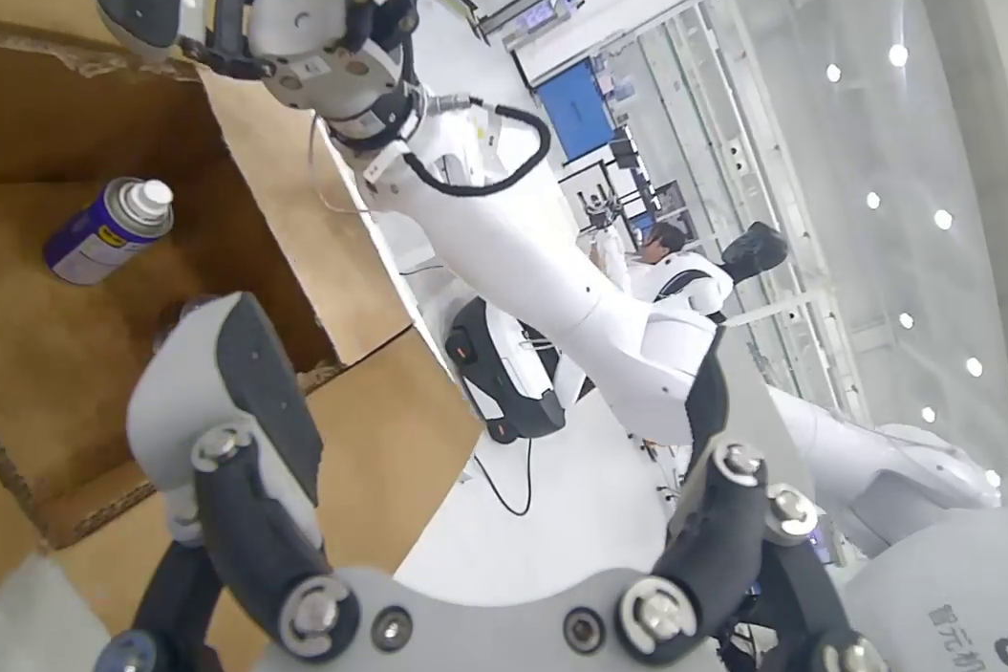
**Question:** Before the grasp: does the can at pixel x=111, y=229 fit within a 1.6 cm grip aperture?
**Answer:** No

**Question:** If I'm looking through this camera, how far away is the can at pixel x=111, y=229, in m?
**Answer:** About 0.284 m

